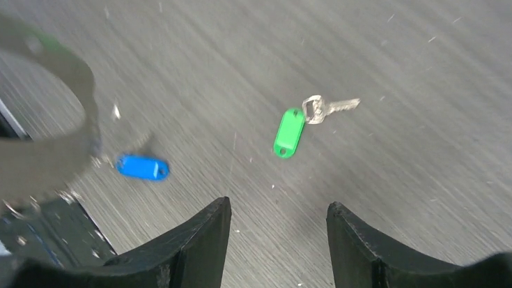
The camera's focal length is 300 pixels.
### Suppose the blue key at [142, 167] gets nudged to the left in the picture; would it end up more centred?
No.

### Was the camera aimed too far right to have the blue key at [142, 167] centred?
Yes.

